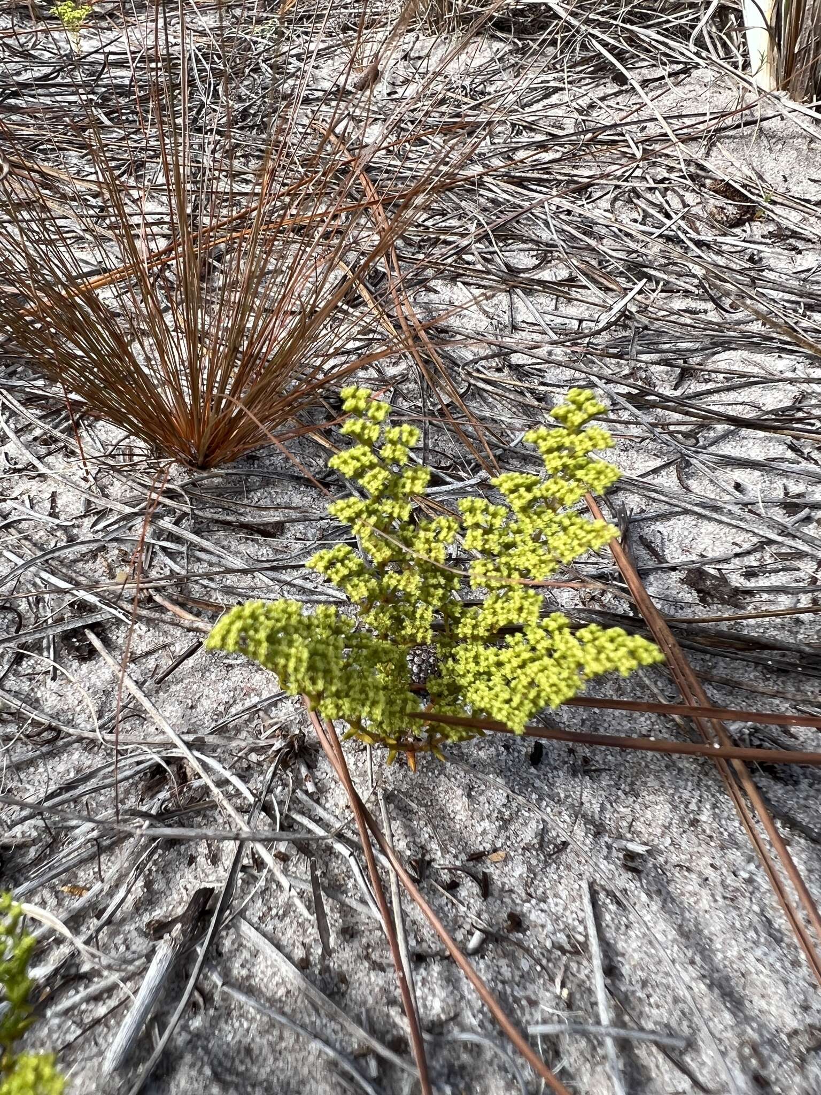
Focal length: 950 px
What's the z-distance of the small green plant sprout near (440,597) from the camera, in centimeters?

approximately 31.9 cm

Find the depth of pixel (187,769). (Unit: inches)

approximately 14.2 in

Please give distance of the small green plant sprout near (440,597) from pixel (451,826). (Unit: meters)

approximately 0.090 m

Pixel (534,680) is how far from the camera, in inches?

approximately 11.5 in

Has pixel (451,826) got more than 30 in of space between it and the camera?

nope

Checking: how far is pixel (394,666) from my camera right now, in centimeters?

approximately 31.9 cm

